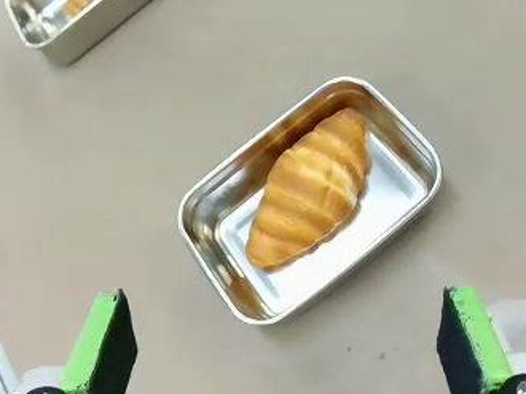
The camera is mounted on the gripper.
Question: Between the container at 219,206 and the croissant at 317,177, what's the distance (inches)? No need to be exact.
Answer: Straight line: 4 inches.

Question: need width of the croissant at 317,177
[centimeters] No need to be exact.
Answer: Looks like 7 centimeters.

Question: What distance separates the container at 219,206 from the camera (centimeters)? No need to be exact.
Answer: Roughly 47 centimeters.

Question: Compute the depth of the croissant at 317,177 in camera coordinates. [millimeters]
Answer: Roughly 430 millimeters from the viewpoint.

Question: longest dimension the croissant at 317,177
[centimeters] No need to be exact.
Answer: 13 centimeters.

